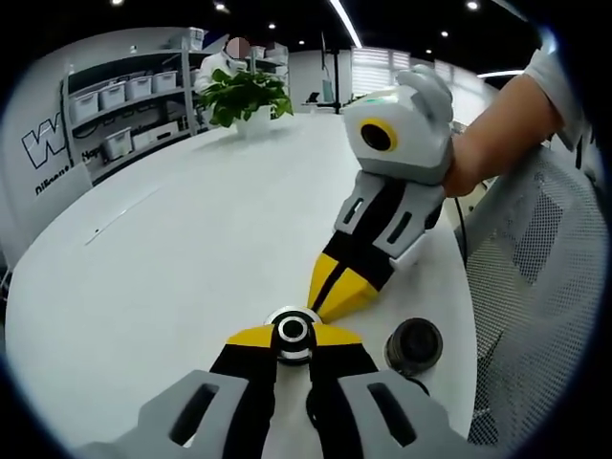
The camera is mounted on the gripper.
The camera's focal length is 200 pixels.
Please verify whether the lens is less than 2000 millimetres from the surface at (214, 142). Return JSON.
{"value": true}
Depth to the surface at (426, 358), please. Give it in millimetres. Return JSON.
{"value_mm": 98}
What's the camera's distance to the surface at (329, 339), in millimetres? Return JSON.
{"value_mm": 89}
